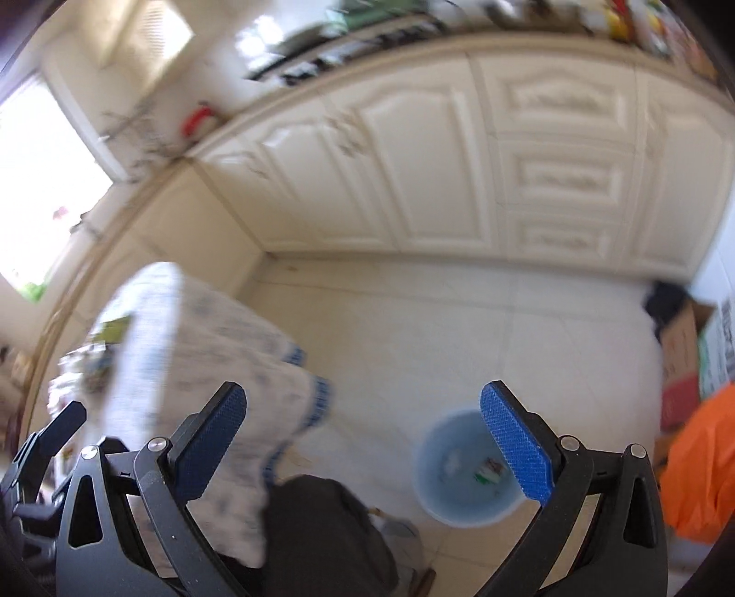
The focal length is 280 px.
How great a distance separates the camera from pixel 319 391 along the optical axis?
39.7cm

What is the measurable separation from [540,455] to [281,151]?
1007mm

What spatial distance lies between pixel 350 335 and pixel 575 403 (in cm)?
80.3

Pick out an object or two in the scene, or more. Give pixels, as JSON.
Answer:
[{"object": "orange bag", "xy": [703, 464]}, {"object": "bright window", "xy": [42, 184]}]

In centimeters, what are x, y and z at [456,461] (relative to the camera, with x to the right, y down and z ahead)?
(24.8, 41.7, 62.6)

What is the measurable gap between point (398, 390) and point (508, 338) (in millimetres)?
383

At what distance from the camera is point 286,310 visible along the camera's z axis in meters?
1.247

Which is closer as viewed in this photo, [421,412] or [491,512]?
[491,512]

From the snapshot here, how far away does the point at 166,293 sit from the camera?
1.034 ft

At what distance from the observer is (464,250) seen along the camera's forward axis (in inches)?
36.76

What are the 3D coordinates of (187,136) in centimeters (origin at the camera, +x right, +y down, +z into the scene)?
(-110.7, -105.0, 132.5)

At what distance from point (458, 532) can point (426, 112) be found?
1.069 metres

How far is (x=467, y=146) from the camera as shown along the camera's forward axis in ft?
1.975

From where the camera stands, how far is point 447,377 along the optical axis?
811 mm

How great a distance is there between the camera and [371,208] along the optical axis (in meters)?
0.935

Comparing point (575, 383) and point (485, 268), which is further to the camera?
point (485, 268)

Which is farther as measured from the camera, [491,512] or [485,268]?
[485,268]

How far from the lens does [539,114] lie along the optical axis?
43.6 cm
